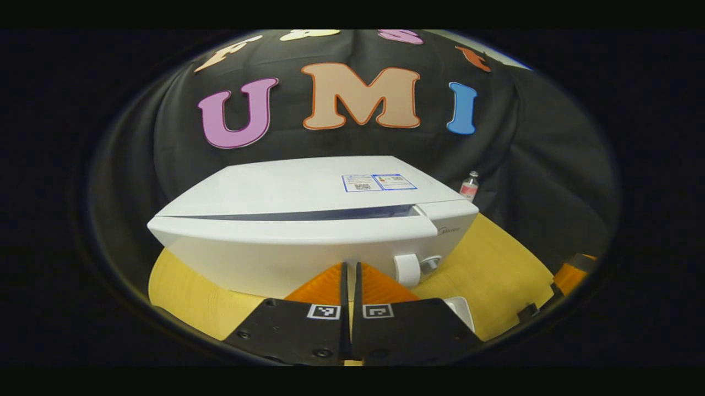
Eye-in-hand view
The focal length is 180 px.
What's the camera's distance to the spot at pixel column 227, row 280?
The camera is 18.7 cm from the spot at pixel column 227, row 280.
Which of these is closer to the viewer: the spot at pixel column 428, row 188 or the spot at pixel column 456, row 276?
The spot at pixel column 428, row 188 is nearer.
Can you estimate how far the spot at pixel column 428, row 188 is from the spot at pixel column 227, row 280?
About 32.5 cm.
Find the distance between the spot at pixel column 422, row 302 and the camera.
I'd say 7.3 cm.
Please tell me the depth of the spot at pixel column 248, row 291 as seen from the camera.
Around 21.4 cm.
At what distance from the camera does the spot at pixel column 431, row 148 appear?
Roughly 54.1 cm from the viewpoint.
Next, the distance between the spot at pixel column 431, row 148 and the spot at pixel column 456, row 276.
About 46.4 cm.
